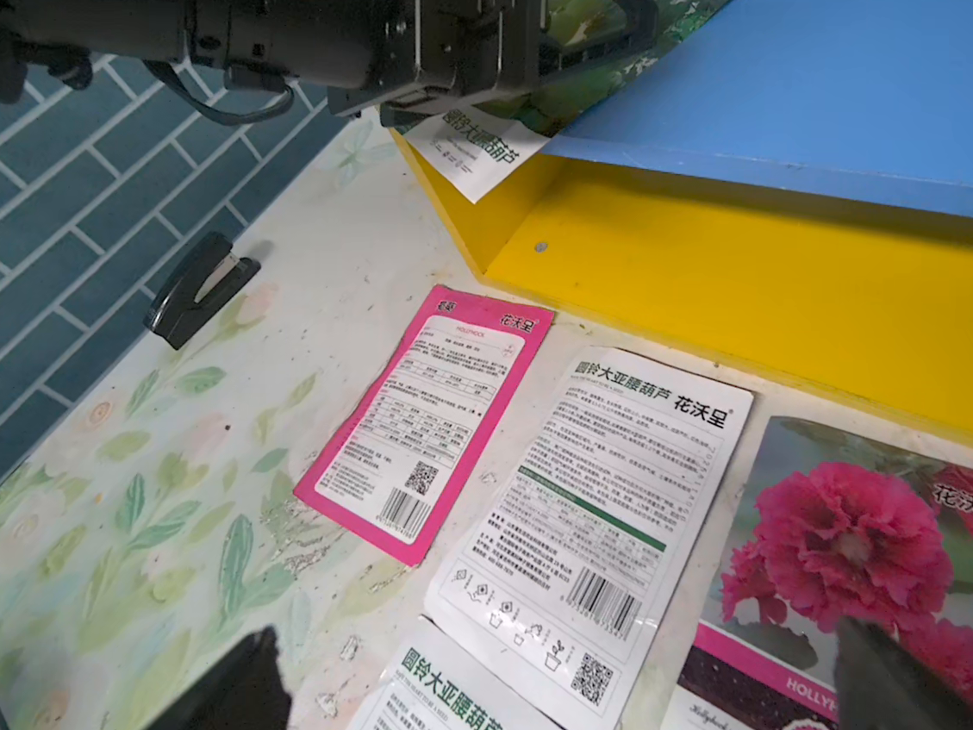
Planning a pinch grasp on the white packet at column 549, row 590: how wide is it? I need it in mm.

103 mm

